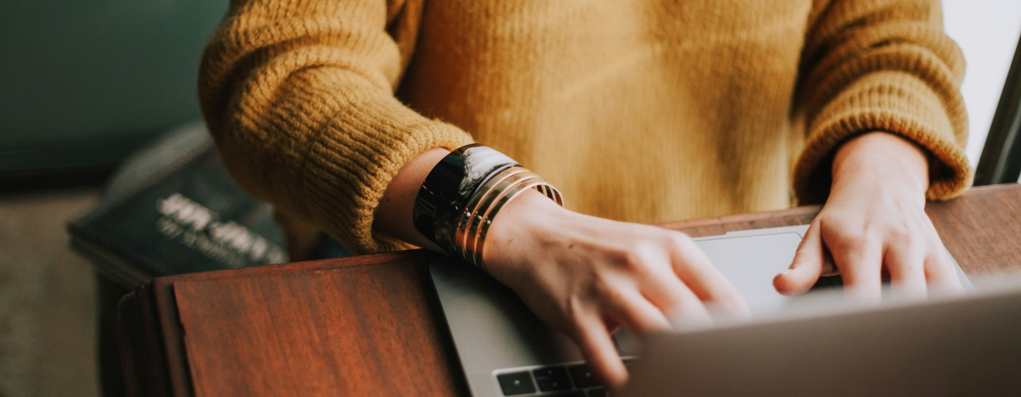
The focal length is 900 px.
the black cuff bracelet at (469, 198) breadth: 6.2cm
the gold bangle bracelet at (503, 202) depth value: 46.6cm
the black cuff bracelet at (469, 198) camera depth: 46.4cm
